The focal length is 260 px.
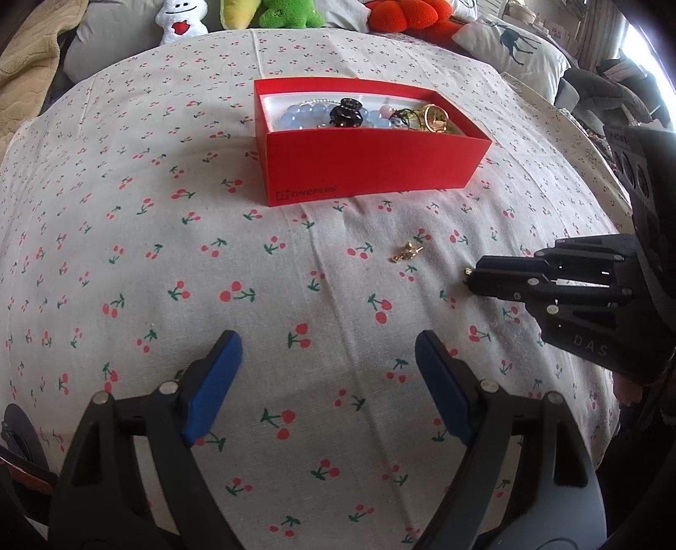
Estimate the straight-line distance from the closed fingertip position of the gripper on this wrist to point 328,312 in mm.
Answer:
11

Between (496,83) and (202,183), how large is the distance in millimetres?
658

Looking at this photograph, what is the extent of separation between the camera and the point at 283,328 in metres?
0.12

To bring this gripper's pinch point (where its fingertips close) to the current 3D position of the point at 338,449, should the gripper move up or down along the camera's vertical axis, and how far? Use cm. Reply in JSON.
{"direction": "down", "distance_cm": 4.6}

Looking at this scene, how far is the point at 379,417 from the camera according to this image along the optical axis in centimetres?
10.4

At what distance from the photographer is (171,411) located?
2.29 inches

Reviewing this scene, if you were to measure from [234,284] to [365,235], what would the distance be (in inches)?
3.35

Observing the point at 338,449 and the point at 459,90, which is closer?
the point at 338,449

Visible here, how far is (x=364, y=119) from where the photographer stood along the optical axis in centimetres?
16.8

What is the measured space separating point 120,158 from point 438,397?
0.30 meters

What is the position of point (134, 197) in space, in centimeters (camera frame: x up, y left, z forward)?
(5.1, 14.2, 14.9)

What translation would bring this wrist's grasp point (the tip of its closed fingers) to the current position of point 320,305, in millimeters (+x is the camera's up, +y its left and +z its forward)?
(14, 3, 3)

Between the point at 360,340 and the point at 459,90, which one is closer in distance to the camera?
the point at 360,340

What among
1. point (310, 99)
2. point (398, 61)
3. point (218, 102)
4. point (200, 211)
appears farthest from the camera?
point (398, 61)

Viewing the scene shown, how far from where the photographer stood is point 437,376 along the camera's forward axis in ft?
0.28

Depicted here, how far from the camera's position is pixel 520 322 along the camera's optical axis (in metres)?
0.14

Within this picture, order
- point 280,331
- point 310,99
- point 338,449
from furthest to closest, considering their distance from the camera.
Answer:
point 310,99 → point 280,331 → point 338,449

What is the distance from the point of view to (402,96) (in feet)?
0.66

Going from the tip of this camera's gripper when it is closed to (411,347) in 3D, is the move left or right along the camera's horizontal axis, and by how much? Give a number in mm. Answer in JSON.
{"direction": "right", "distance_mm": 44}

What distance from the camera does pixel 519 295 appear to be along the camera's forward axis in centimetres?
11.8

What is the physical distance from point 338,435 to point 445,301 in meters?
0.10

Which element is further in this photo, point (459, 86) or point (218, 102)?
point (459, 86)

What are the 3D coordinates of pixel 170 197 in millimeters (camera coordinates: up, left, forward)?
(48, 108, 152)

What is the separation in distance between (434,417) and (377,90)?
24.9 centimetres

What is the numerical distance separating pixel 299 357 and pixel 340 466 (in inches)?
2.22

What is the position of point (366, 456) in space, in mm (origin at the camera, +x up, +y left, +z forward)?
(-85, -18, 93)

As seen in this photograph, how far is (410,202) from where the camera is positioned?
0.589ft
